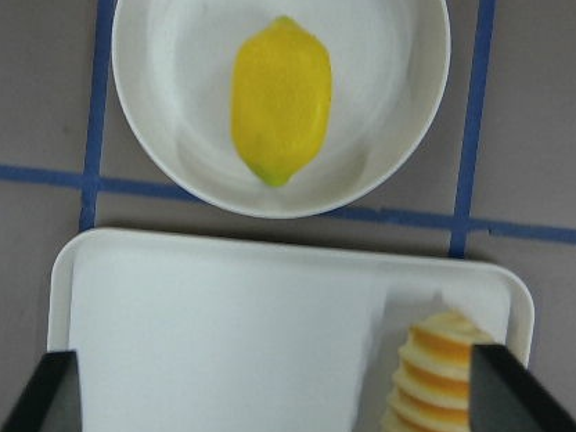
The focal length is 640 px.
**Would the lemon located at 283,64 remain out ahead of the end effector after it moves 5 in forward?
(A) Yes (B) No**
(A) Yes

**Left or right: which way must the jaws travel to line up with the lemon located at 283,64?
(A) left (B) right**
(B) right

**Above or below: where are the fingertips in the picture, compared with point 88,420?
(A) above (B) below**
(A) above

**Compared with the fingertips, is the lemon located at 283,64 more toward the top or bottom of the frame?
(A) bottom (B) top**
(B) top

